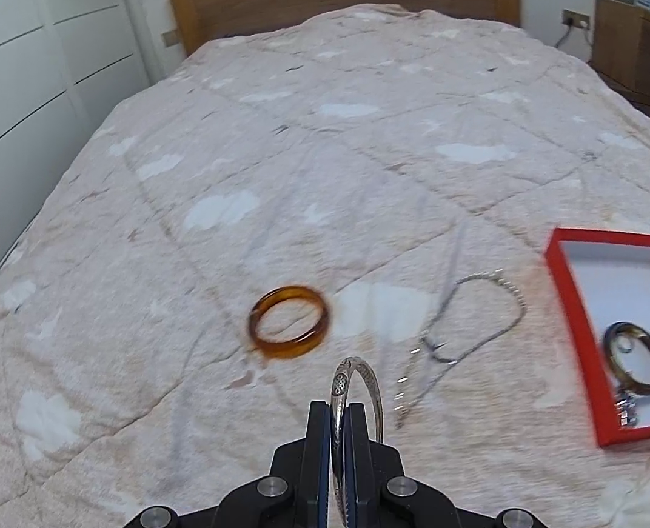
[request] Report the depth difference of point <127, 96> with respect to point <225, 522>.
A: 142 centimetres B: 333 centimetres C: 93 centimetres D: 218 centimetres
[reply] A
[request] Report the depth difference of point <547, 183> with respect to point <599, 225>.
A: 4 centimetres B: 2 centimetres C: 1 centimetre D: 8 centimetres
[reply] D
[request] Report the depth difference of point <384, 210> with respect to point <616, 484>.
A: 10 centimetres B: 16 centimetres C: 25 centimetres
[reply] C
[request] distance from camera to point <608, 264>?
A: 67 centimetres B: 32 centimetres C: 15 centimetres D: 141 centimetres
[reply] B
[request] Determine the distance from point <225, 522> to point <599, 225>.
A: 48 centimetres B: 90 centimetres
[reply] A
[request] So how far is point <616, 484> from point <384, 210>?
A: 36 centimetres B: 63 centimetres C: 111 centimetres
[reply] A
